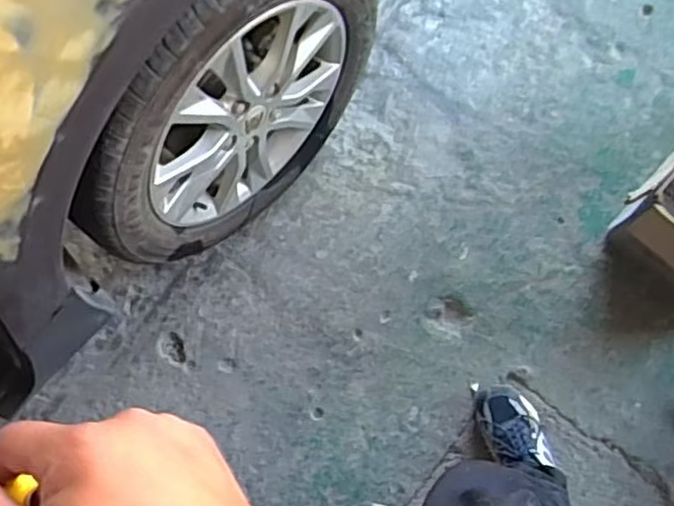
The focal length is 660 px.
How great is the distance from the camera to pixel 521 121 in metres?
1.349

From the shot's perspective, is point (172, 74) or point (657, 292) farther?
point (657, 292)

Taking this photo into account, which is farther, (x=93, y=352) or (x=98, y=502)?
(x=93, y=352)

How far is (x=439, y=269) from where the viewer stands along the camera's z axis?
133.9 cm

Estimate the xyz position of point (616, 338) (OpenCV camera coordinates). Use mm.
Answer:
(545, 166, 1256)

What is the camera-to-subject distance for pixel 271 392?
4.460 feet

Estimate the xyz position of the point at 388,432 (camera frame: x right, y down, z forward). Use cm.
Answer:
(10.2, 36.0, 130.7)

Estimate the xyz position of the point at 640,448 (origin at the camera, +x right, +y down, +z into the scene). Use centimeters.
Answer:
(57.9, 37.5, 121.9)

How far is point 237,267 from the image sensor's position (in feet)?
4.609

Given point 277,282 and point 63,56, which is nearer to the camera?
point 63,56

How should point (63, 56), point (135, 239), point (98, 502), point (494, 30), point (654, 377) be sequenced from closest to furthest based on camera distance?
point (98, 502), point (63, 56), point (135, 239), point (654, 377), point (494, 30)

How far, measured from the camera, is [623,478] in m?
1.220

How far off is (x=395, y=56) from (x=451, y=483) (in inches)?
36.45

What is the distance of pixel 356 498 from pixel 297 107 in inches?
29.93

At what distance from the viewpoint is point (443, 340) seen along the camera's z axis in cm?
131.1

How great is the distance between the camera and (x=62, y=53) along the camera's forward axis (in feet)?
2.091

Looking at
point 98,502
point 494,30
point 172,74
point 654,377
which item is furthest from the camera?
point 494,30

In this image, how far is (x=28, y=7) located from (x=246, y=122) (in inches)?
20.66

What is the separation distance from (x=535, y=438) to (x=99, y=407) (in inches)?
35.15

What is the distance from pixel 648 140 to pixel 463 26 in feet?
1.455

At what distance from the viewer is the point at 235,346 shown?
1384 mm

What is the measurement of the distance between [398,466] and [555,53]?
901 millimetres

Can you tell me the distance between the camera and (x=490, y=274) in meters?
1.311
